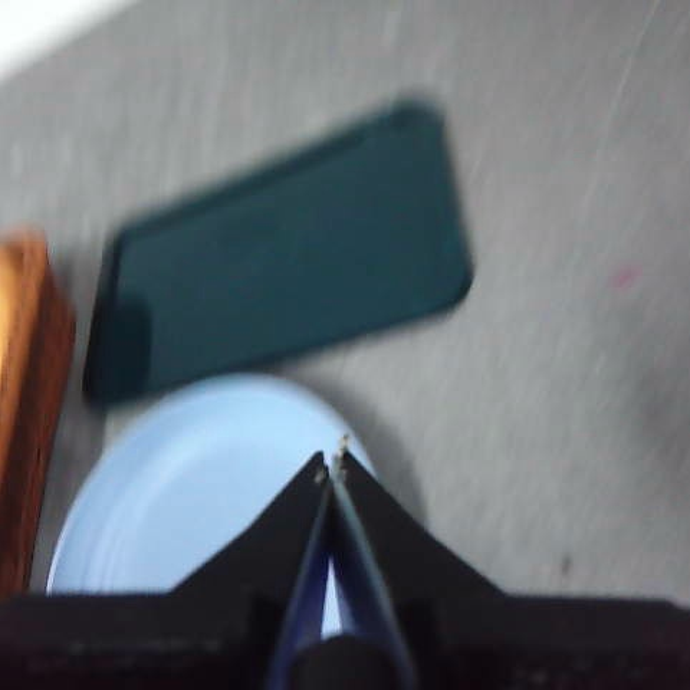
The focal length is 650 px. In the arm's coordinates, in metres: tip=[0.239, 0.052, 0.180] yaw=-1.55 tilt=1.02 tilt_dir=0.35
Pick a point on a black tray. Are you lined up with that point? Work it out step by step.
Black tray: at (286, 266)
Where the gripper would land, going straight down: (536, 633)
Gap right in the image ≈ -0.113 m
Gap up in the image ≈ 0.209 m
Image right, in the arm's axes = (cos(yaw), sin(yaw)) = (cos(-1.55), sin(-1.55)) = (0.021, -1.000)
Image up, in the arm's axes = (-sin(yaw), cos(yaw)) = (1.000, 0.021)
Move = gap right × image right + gap up × image up = -0.113 × (0.021, -1.000) + 0.209 × (1.000, 0.021) = (0.207, 0.117) m
Target = tip + move = (0.239, 0.052) + (0.207, 0.117) = (0.446, 0.169) m
Distance to move = √(0.207² + 0.117²) = 0.238 m
Lined up (within 0.02 m)? 0.238 ≥ 0.02, so no
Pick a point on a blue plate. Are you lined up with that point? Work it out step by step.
Blue plate: at (193, 483)
Where the gripper would land, going straight down: (536, 633)
Gap right in the image ≈ -0.177 m
Gap up in the image ≈ 0.088 m
Image right, in the arm's axes = (cos(yaw), sin(yaw)) = (cos(-1.55), sin(-1.55)) = (0.021, -1.000)
Image up, in the arm's axes = (-sin(yaw), cos(yaw)) = (1.000, 0.021)
Move = gap right × image right + gap up × image up = -0.177 × (0.021, -1.000) + 0.088 × (1.000, 0.021) = (0.084, 0.179) m
Target = tip + move = (0.239, 0.052) + (0.084, 0.179) = (0.323, 0.231) m
Distance to move = √(0.084² + 0.179²) = 0.198 m
Lined up (within 0.02 m)? 0.198 ≥ 0.02, so no
